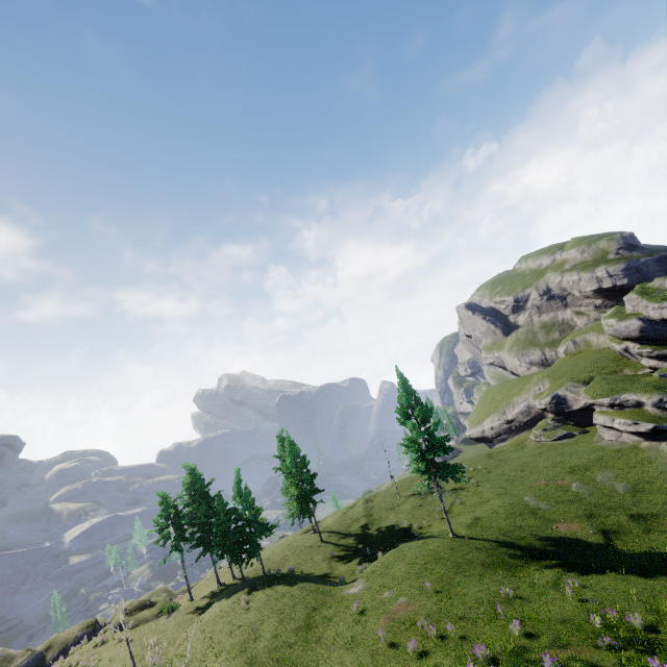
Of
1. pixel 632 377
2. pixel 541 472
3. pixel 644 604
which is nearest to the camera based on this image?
pixel 644 604

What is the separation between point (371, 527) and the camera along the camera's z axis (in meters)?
39.7

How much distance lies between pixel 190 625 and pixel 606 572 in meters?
34.2

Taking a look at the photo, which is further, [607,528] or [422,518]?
[422,518]

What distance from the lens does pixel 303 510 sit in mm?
39438

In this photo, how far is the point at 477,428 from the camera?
58.9 meters

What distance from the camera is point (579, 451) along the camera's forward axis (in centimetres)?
3856

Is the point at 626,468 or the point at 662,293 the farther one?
the point at 662,293

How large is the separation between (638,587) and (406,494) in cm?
2842

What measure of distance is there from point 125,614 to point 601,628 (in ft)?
144

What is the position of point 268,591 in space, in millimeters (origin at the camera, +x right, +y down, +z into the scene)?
(-5508, 21813, 28203)

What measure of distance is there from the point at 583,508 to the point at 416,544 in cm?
1500

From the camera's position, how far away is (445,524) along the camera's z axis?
109 feet

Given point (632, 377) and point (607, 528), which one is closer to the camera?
point (607, 528)

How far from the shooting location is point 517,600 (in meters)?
18.6

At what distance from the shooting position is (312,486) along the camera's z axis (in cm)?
4188

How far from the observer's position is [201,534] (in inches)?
1446

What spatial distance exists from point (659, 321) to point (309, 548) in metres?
48.3

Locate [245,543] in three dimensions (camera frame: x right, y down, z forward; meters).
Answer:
(-9.09, 21.68, 34.44)

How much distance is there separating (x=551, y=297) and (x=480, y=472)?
42695mm

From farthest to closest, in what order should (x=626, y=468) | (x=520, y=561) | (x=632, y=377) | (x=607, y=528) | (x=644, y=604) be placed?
(x=632, y=377) > (x=626, y=468) > (x=607, y=528) > (x=520, y=561) > (x=644, y=604)

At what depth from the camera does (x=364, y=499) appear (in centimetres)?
4944

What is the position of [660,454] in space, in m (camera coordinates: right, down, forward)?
(31.78, 11.81, 32.44)
